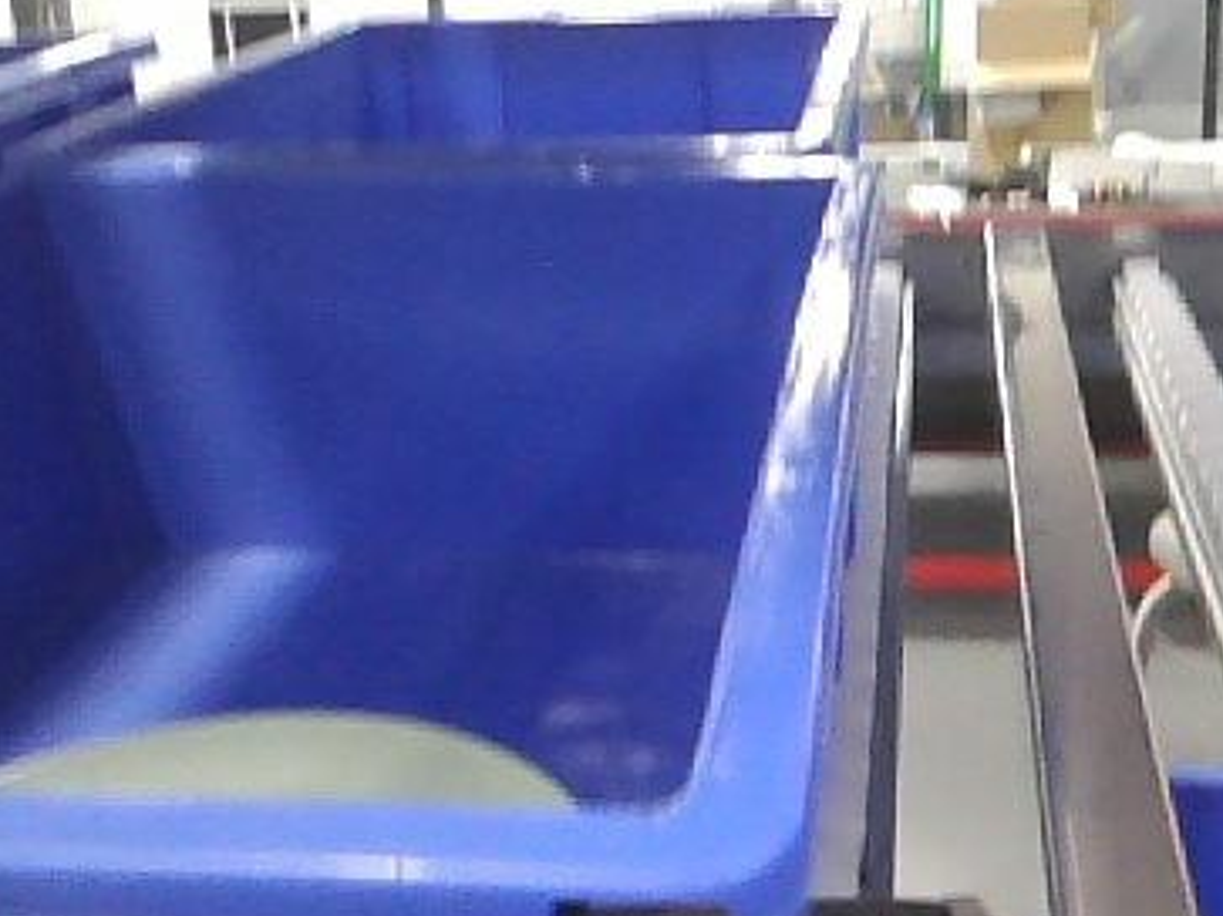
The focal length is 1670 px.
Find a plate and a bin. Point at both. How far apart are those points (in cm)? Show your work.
Plate: pixel (261, 766), depth ~ 50.5 cm
Bin: pixel (197, 823), depth ~ 24.5 cm
Offset in the image plane ~ 7.3 cm
Depth offset = 50.5 - 24.5 = 26.0 cm
Straight-line distance = sqrt(offset in the image plane**2 + depth offset**2) = sqrt(7.3**2 + 26.0**2) = 27.0 cm
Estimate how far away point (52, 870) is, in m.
0.239
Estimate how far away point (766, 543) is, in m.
0.326
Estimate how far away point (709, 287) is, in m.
0.667
